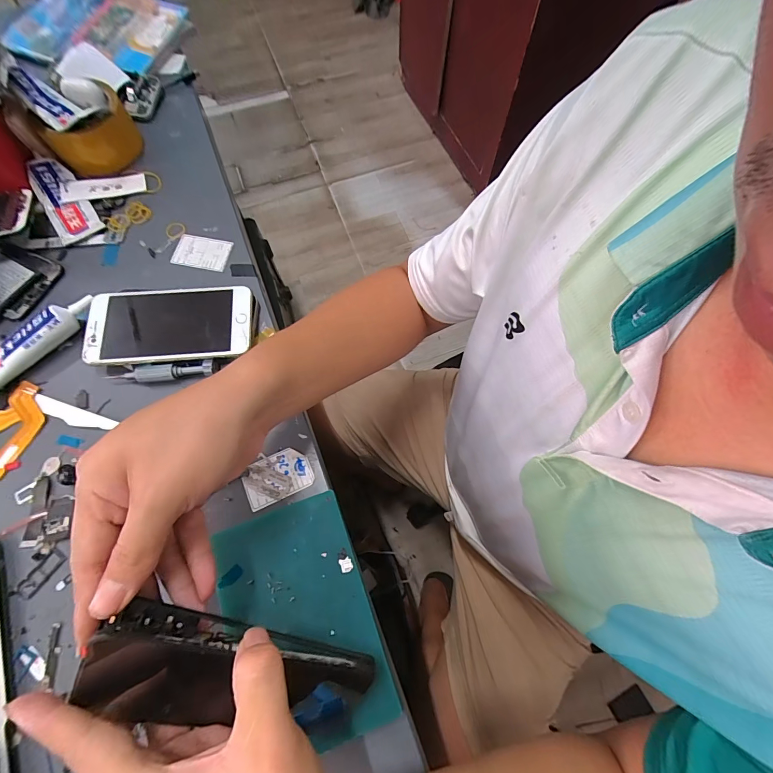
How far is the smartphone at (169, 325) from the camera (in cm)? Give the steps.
Edge pixels: (84, 332), (257, 323)
Actual span parallel to the image plane ≈ 17.1 cm
Span in pixels = sqrt((257 - 84)^2 + (332 - 323)^2) = 173 px
Focal length ≈ 360 px
Distance = focal length * actual span / span in pixels = 360 * 17.1 / 173 = 35.6 cm
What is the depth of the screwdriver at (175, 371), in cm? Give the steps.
Edge pixels: (106, 372), (228, 363)
Actual span parallel to the image plane ≈ 11.8 cm
Span in pixels = sqrt((228 - 106)^2 + (372 - 363)^2) = 122 px
Distance = focal length * actual span / span in pixels = 360 * 11.8 / 122 = 34.8 cm
